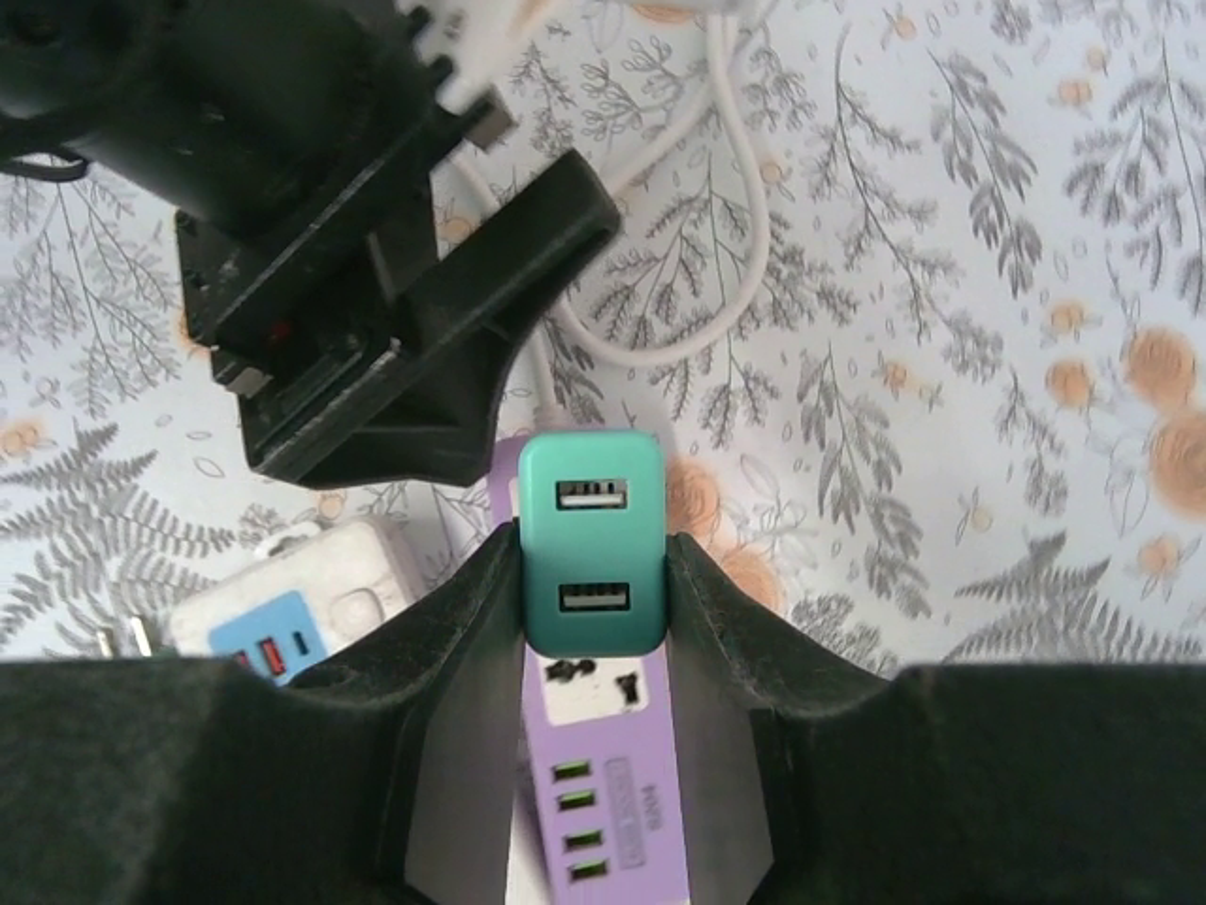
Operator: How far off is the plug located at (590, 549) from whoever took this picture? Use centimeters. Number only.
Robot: 13
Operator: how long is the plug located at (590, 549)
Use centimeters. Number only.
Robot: 4
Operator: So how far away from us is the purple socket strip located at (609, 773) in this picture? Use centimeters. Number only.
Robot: 24
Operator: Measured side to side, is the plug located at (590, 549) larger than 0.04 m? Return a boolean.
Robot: false
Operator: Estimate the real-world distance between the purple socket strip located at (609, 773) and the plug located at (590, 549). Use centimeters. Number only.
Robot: 14
